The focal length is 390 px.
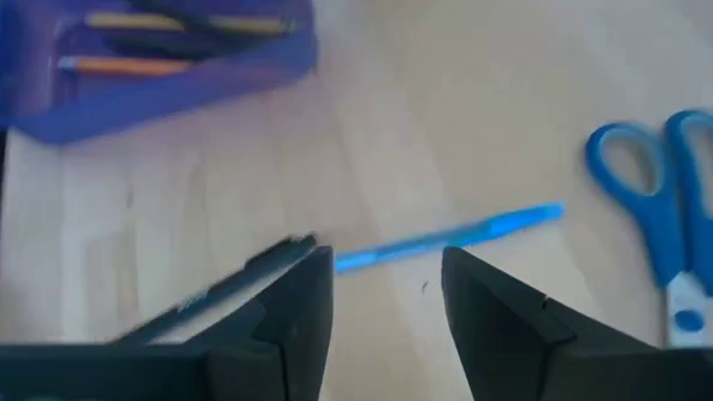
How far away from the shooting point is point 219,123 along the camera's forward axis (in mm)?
265

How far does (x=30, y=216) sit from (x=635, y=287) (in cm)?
36.1

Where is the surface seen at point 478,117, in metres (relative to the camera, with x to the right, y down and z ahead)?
(0.076, -0.052, 0.244)

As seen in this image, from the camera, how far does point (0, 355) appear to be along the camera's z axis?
3.5 cm

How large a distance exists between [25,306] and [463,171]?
271mm

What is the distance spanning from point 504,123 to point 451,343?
13.5 cm

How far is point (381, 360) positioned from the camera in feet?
0.638

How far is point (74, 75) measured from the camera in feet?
0.968

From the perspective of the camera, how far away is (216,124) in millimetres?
265

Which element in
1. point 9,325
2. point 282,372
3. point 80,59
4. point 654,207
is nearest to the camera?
point 282,372

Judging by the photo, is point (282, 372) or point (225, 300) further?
point (225, 300)

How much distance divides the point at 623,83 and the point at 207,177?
0.876 feet

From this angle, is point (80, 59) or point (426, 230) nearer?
point (426, 230)

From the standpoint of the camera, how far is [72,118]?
245 millimetres

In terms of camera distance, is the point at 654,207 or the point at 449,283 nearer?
the point at 449,283

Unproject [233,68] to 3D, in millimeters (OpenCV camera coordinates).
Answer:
(-77, -83, 244)

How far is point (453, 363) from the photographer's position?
19.1cm

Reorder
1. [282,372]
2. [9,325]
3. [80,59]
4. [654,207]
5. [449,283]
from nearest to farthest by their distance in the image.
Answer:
[282,372]
[449,283]
[654,207]
[9,325]
[80,59]

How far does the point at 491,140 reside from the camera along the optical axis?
0.777ft

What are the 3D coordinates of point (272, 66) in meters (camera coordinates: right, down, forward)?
(-0.054, -0.086, 0.253)

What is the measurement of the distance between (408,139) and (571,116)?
3.91 inches

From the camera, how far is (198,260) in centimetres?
22.7

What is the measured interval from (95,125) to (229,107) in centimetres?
8.8
